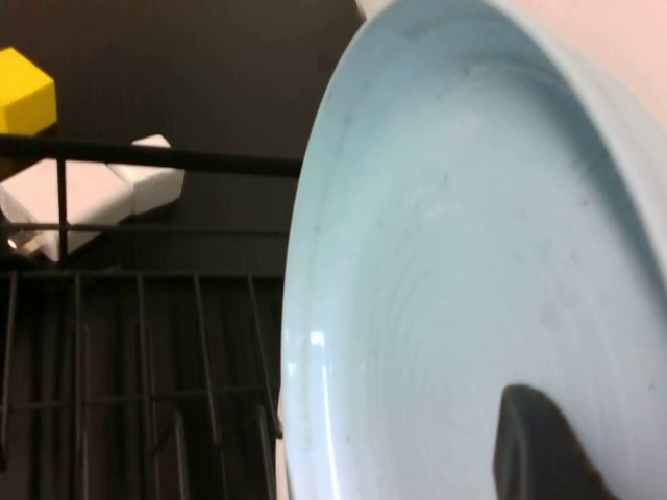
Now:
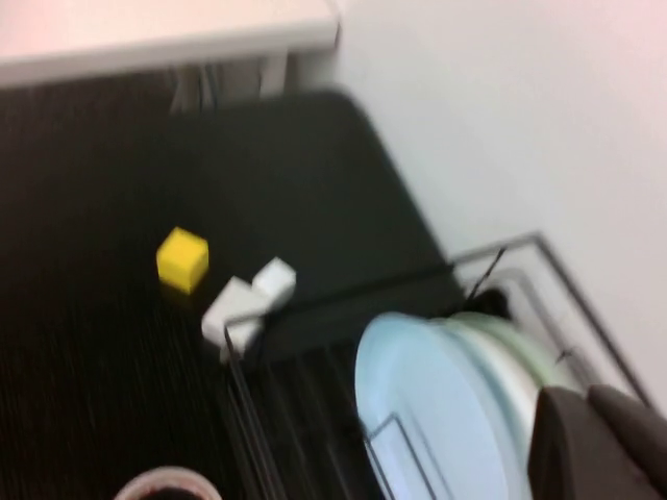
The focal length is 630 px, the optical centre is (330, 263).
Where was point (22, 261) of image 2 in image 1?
out of view
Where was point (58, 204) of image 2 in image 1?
out of view
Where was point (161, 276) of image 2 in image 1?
out of view
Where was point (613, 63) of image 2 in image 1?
out of view
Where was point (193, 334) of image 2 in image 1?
out of view
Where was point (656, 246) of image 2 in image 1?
out of view
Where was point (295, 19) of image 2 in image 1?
out of view
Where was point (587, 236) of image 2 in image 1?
out of view
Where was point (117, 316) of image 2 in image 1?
out of view
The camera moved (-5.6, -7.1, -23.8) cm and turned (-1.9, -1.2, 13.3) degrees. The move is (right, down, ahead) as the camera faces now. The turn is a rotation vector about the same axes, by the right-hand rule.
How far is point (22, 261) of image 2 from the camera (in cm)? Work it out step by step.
Match in image 1: out of view, so can't triangulate
Depth ≈ 61.5 cm
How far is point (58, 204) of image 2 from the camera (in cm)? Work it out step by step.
Match in image 1: out of view, so can't triangulate
Depth ≈ 65.8 cm
